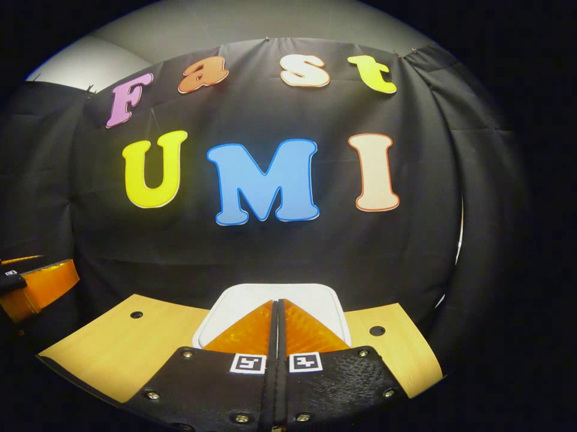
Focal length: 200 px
| depth at point (351, 99) | 0.510 m |
| Euclidean distance point (271, 86) to point (253, 175) | 0.362 m |
| point (253, 175) distance from viewpoint | 0.553 m |
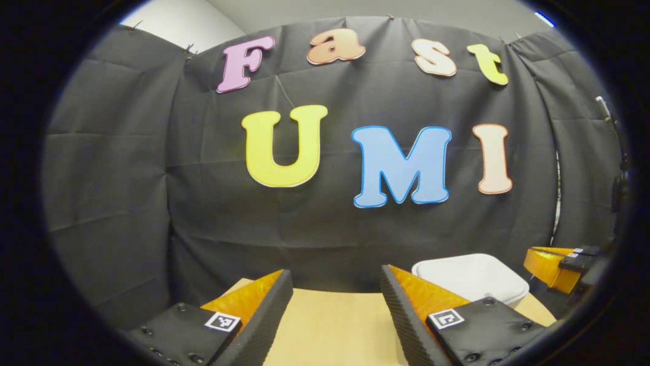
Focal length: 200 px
| depth at point (406, 306) | 0.074 m |
| Euclidean distance point (377, 89) to point (208, 210) | 0.732 m |
| point (208, 210) distance from viewpoint | 0.625 m |
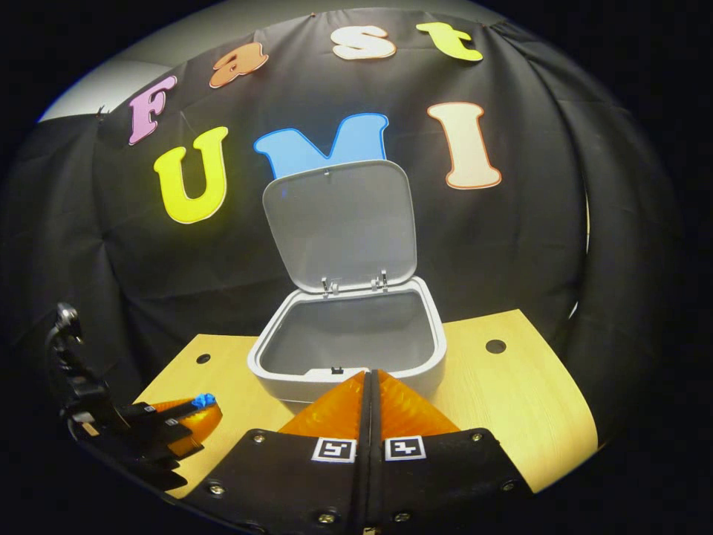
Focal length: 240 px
| depth at point (313, 191) | 0.282 m |
| Euclidean distance point (517, 394) to point (186, 198) | 0.999 m |
| point (186, 198) distance from viewpoint | 0.541 m |
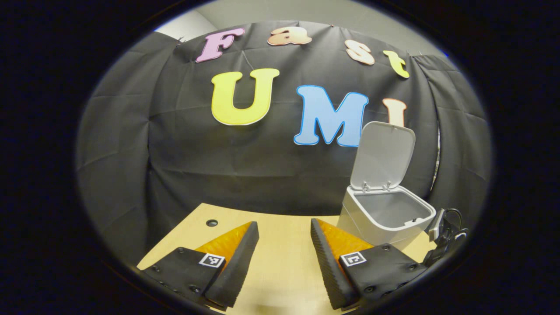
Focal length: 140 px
| depth at point (246, 152) | 0.658 m |
| Euclidean distance point (206, 102) to point (280, 175) | 0.585 m |
| point (353, 244) distance from viewpoint | 0.083 m |
